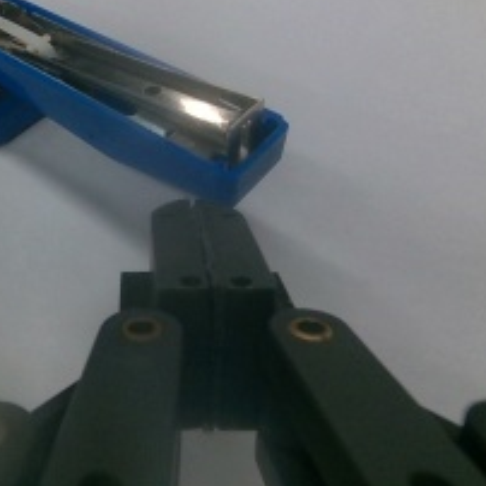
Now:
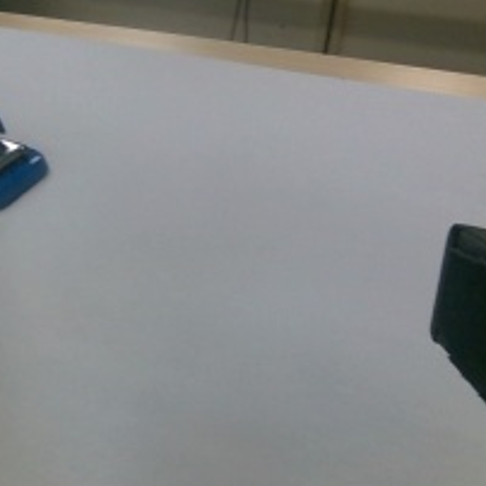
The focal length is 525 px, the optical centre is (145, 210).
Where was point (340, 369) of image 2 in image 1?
out of view
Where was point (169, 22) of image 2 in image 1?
out of view
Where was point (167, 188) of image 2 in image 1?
hidden
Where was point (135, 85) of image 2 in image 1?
out of view
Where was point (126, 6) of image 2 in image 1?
out of view
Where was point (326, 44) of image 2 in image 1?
out of view
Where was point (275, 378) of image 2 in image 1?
out of view
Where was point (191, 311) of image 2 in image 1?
hidden
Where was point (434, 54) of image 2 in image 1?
out of view
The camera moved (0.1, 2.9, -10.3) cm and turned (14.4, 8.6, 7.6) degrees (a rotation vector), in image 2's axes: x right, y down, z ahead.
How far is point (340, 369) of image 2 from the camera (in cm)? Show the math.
Match in image 1: out of view, so can't triangulate
Depth by eye ~ 18.1 cm
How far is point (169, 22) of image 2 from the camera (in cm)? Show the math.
Match in image 1: out of view, so can't triangulate
Depth by eye ~ 151.2 cm
